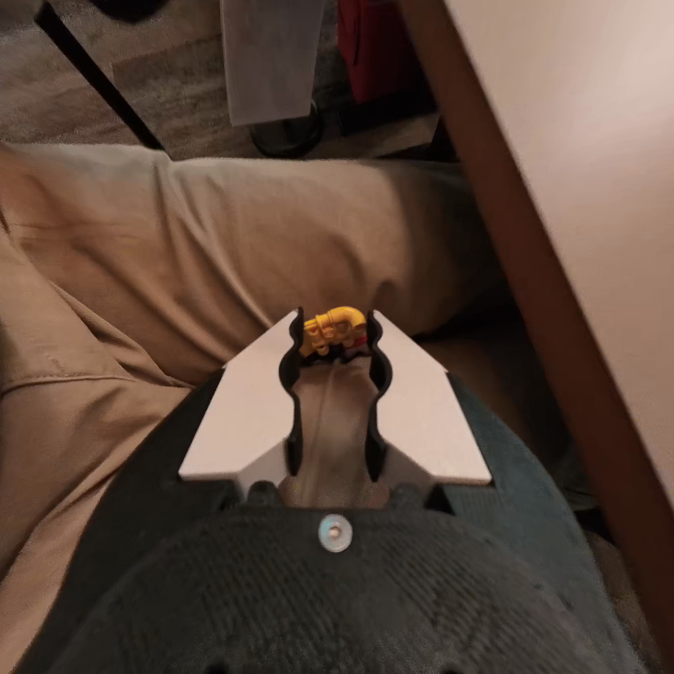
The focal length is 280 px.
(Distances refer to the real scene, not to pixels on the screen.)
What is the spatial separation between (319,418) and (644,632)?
110.0cm

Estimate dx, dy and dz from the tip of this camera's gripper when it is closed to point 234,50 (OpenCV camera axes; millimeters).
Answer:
(-194, -529, 384)

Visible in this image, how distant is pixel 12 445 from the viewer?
110 mm

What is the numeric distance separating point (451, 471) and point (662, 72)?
171 millimetres

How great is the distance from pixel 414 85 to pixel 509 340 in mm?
1101

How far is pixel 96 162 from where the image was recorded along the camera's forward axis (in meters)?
0.161

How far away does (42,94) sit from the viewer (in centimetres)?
100.2

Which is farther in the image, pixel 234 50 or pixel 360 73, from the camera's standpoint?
pixel 360 73

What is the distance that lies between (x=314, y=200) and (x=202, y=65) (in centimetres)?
129.3

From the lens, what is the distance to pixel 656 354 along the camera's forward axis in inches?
3.61

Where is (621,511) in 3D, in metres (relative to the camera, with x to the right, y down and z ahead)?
(0.102, 0.063, 0.101)

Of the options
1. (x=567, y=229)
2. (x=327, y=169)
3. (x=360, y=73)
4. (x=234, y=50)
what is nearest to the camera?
(x=567, y=229)

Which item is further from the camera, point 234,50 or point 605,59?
point 234,50

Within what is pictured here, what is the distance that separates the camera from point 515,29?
0.117 metres

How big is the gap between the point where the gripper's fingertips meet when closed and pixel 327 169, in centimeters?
9.6

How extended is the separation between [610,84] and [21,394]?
0.855 feet

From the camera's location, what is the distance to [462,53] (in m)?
0.120

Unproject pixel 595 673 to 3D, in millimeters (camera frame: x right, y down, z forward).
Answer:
(33, 43, 36)

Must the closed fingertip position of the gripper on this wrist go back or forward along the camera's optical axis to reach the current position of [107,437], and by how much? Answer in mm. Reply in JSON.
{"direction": "back", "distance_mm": 20}

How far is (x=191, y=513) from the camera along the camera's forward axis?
5.6 centimetres

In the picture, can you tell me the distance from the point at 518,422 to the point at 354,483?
0.108 metres

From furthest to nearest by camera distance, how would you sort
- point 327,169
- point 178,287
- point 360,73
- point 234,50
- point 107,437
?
point 360,73
point 234,50
point 327,169
point 178,287
point 107,437

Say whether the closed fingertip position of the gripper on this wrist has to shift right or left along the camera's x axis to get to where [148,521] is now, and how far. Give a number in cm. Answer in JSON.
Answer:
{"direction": "left", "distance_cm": 3.7}

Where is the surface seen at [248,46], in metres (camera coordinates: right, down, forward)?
(-0.171, -0.562, 0.547)

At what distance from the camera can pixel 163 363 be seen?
0.167 m

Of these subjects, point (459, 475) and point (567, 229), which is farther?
point (567, 229)

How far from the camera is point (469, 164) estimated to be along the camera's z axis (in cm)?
13.2
